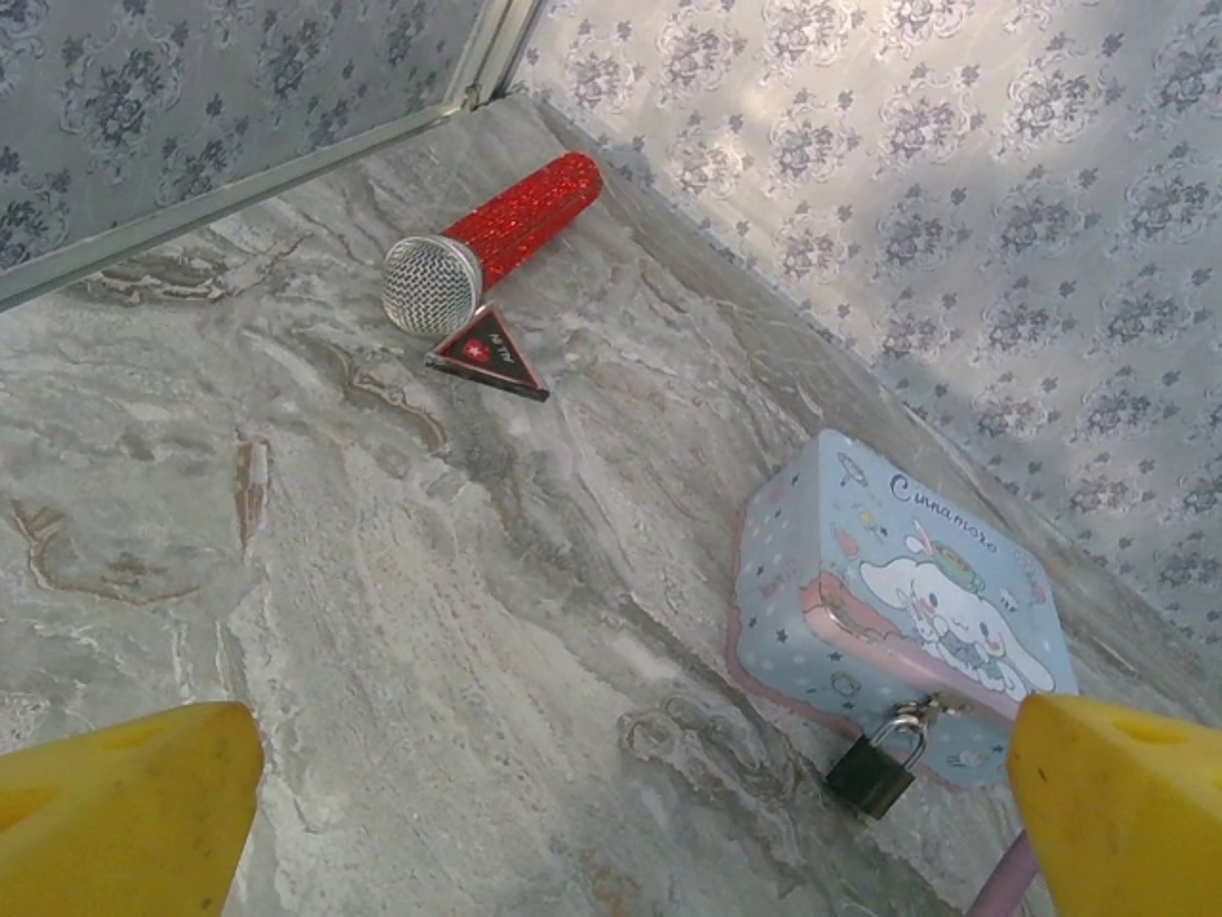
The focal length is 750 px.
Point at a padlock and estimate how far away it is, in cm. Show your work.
Pixel: (867, 778)
Edges: (848, 803), (919, 719)
Apparent span = √((919 − 848)² + (803 − 719)²) = 110 px
Physical span ≈ 5.3 cm
Depth = focal length × physical span ÷ apparent span = 750 × 5.3 ÷ 110 = 36.1 cm
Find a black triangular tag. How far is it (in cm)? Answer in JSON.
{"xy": [482, 352], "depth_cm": 40.3}
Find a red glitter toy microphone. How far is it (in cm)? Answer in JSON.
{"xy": [440, 276], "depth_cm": 36.4}
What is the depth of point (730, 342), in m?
0.563
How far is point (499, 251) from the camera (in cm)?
41.7
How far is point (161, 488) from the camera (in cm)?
28.0
